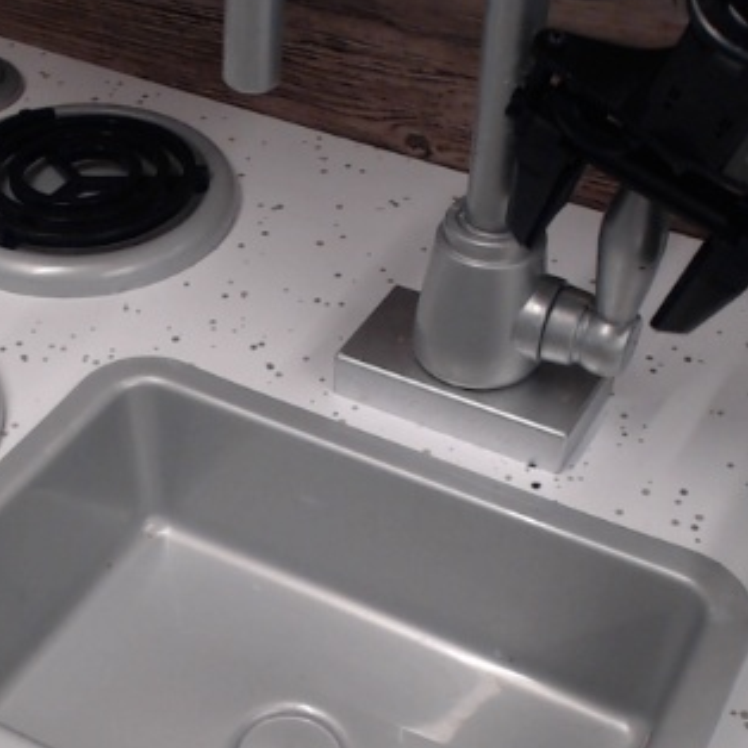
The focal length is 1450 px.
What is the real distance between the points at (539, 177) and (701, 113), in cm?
5.7
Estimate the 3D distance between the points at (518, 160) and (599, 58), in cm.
3.7
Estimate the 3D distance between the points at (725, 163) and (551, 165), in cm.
5.1
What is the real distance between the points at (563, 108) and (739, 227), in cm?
6.2
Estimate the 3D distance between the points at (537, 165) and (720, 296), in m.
0.067
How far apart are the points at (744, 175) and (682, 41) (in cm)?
4.5
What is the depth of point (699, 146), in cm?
40.1
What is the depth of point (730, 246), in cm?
41.7
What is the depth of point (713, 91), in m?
0.385
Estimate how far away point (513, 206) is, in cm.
45.1
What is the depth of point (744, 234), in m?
0.419
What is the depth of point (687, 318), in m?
0.448
